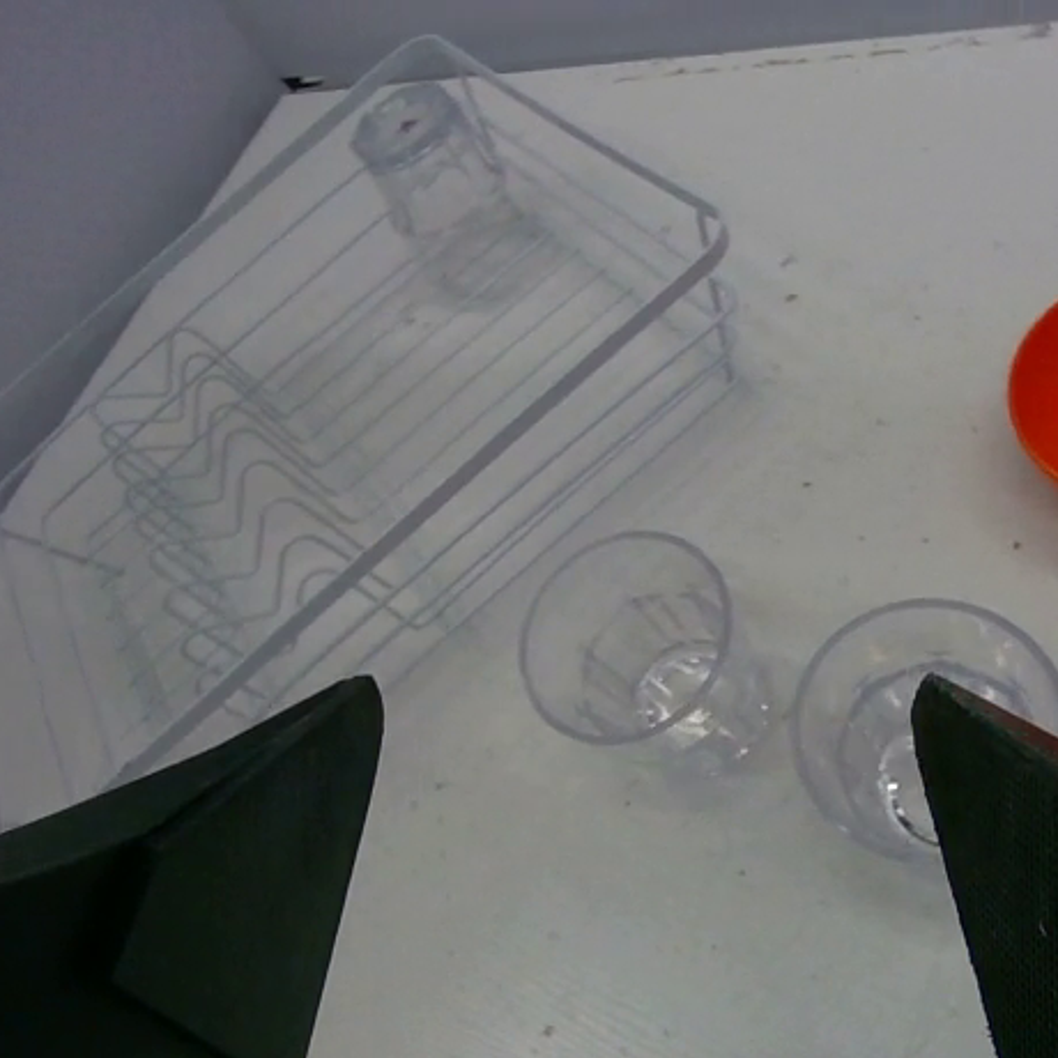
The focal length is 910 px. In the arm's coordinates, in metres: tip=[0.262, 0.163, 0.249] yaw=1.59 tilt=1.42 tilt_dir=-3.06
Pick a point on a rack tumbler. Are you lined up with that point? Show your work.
Rack tumbler: at (428, 143)
Spot straight below the gripper: (878, 905)
Error right in the image ≈ -0.176 m
Error up in the image ≈ 0.385 m
Image right, in the arm's axes = (cos(yaw), sin(yaw)) = (cos(1.59), sin(1.59)) = (-0.019, 1.000)
Image up, in the arm's axes = (-sin(yaw), cos(yaw)) = (-1.000, -0.019)
Move = error right * image right + error up * image up = -0.176 * (-0.019, 1.000) + 0.385 * (-1.000, -0.019) = (-0.382, -0.183) m
Goal = tip + move = (0.262, 0.163) + (-0.382, -0.183) = (-0.120, -0.020) m
Length of the move = sqrt((-0.382)^2 + (-0.183)^2) = 0.424 m
Lined up (within 0.02 m)? 0.424 >= 0.02, so no
